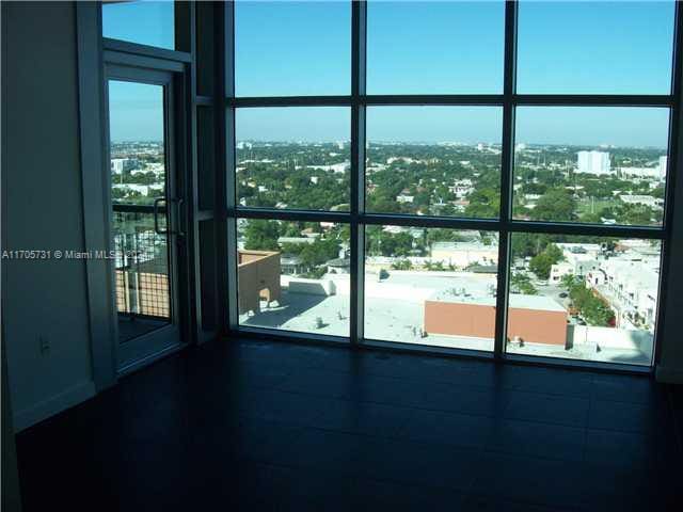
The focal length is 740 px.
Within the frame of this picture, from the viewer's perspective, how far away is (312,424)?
4125 mm

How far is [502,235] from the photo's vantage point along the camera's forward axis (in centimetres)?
514

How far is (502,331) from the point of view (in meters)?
5.26

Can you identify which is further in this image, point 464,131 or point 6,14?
point 464,131

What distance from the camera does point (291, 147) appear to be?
5586 millimetres

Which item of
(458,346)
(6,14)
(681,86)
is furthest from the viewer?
(458,346)

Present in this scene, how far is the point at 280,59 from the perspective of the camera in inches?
216

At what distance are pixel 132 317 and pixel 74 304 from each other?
2.50ft

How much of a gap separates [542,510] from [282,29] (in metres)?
3.83

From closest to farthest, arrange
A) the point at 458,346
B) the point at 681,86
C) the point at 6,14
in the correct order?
1. the point at 6,14
2. the point at 681,86
3. the point at 458,346

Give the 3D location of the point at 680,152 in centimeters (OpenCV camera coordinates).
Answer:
(210, -65, 460)

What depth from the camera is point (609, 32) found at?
4754 mm

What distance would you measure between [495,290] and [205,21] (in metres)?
2.88

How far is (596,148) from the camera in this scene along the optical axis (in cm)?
491

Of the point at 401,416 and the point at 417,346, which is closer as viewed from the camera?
the point at 401,416

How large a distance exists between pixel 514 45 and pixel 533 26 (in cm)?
16

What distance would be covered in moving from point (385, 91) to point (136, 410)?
8.98 feet

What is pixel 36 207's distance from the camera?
3990 mm

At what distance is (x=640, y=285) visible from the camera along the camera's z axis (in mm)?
4965

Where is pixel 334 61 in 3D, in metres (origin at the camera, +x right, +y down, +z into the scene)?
(-0.05, -1.41, 5.36)

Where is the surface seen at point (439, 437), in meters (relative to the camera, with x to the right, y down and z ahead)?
(0.52, 0.97, 3.94)

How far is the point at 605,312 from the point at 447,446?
1.80 metres

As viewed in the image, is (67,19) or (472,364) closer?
(67,19)
